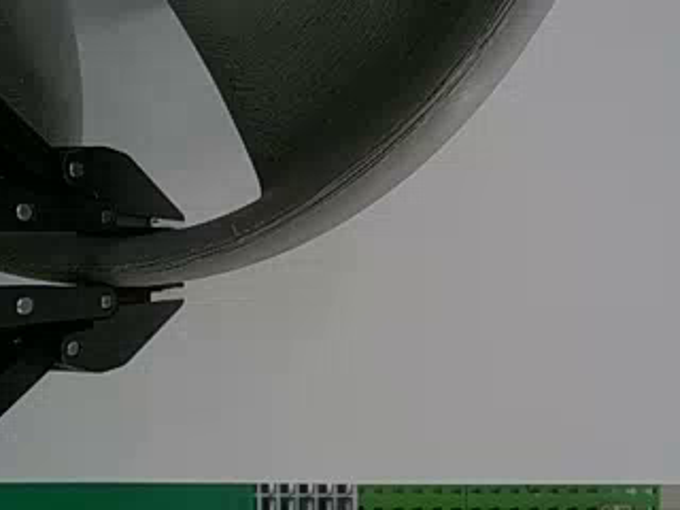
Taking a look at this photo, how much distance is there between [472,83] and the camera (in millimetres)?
100

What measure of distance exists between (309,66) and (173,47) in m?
0.15

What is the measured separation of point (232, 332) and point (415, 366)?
0.10 m

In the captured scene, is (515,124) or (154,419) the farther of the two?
(154,419)

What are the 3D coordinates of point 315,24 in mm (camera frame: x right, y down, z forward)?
(-7, -67, 135)

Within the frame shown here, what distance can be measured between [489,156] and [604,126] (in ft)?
0.20

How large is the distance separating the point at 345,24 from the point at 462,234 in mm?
138

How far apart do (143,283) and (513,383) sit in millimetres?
199

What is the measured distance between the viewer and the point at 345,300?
0.25 meters

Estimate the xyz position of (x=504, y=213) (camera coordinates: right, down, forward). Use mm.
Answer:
(88, -22, 239)

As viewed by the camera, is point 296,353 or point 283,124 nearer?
point 283,124

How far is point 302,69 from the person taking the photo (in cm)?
13.6

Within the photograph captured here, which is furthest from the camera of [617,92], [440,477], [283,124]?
[440,477]

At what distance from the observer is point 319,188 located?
0.11 metres

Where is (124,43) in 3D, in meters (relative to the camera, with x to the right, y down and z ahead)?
(-0.113, -0.111, 0.248)

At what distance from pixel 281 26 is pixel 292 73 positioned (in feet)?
0.05

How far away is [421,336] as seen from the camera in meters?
0.25

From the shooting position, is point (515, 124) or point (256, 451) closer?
point (515, 124)

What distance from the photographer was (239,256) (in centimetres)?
12.3

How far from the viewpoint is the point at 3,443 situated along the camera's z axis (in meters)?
0.27

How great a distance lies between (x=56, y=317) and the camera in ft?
0.34

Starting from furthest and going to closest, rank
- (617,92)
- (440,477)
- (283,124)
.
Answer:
1. (440,477)
2. (617,92)
3. (283,124)

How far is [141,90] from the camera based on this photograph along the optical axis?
248mm
